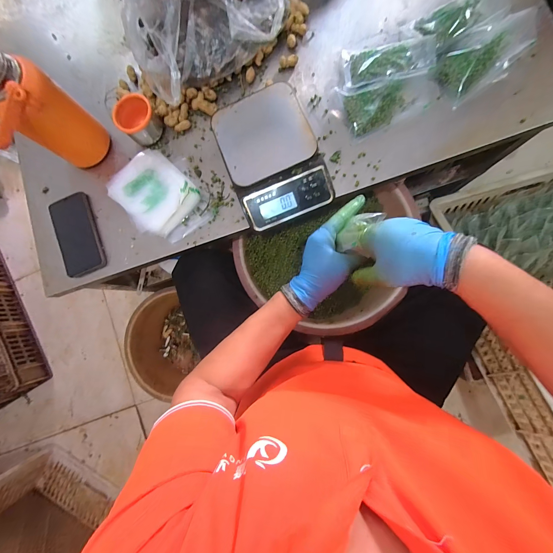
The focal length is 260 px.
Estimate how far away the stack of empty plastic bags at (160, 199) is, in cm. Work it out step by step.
Edge pixels: (124, 166), (182, 223)
Real size parallel to the image plane ≈ 14.7 cm
Size in the image = √((182 - 124)² + (223 - 166)²) = 81 px
Distance = focal length · real size / size in the image = 260 · 14.7 / 81 = 47.2 cm
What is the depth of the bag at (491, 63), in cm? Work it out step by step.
Edge pixels: (434, 81), (537, 15)
Real size parallel to the image plane ≈ 19.5 cm
Size in the image = √((537 - 434)² + (81 - 15)²) = 122 px
Distance = focal length · real size / size in the image = 260 · 19.5 / 122 = 41.6 cm
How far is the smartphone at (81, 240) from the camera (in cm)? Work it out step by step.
Edge pixels: (66, 197), (88, 274)
Real size parallel to the image plane ≈ 15.0 cm
Size in the image = √((88 - 66)² + (274 - 197)²) = 80 px
Distance = focal length · real size / size in the image = 260 · 15.0 / 80 = 48.8 cm
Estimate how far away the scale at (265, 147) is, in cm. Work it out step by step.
Edge pixels: (246, 96), (298, 217)
Real size parallel to the image plane ≈ 21.8 cm
Size in the image = √((298 - 246)² + (217 - 96)²) = 132 px
Distance = focal length · real size / size in the image = 260 · 21.8 / 132 = 42.9 cm
